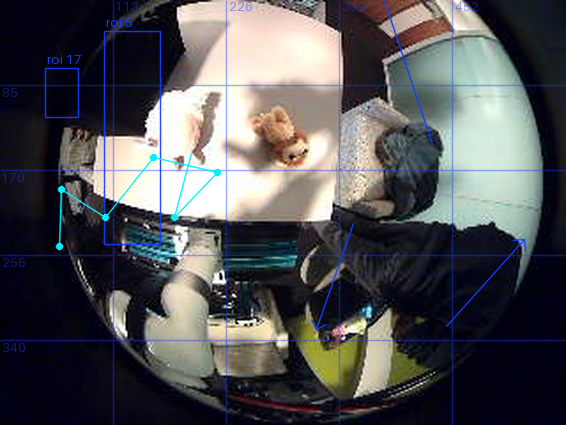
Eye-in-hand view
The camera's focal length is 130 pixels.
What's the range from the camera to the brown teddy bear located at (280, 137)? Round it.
About 0.26 m.
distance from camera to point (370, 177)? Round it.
I'd estimate 0.91 m.
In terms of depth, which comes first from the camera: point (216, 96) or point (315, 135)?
Point (216, 96), I think.
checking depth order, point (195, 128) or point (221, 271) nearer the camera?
That's point (195, 128).
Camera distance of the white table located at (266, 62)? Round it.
It's about 0.28 m away.
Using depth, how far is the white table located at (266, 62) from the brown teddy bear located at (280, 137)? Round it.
Roughly 0.25 m.
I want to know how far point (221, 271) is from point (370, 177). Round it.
It's about 1.00 m.
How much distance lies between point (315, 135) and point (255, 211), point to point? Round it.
Roughly 0.26 m.
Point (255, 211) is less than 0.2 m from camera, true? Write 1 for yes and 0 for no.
0
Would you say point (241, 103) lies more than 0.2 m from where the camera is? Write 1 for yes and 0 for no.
1
